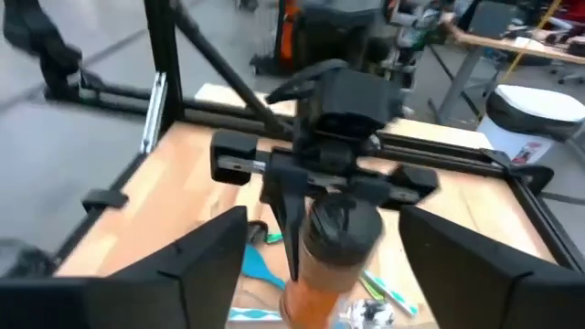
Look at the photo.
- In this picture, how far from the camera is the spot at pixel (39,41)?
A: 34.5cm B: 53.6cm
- B
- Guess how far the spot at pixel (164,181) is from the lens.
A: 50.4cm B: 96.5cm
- A
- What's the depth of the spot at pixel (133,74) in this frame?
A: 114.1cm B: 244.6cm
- B
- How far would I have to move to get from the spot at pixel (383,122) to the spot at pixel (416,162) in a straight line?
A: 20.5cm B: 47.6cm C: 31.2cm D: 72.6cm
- B
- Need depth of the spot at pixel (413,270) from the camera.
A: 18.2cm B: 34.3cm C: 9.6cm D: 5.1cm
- C
